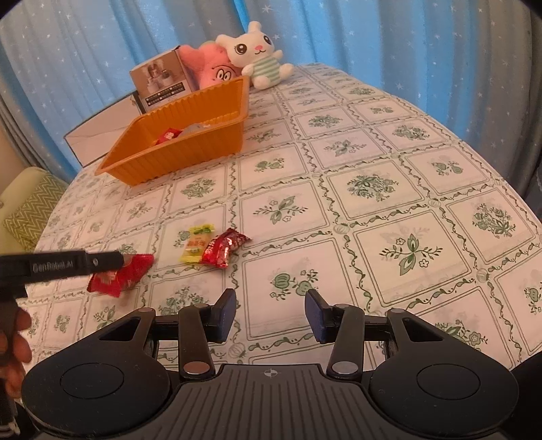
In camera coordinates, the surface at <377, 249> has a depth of 8 in.
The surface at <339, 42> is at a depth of 25 in.
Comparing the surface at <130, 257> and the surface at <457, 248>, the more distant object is the surface at <130, 257>.
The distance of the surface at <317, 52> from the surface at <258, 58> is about 12 in.
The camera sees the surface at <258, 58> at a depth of 19 in.
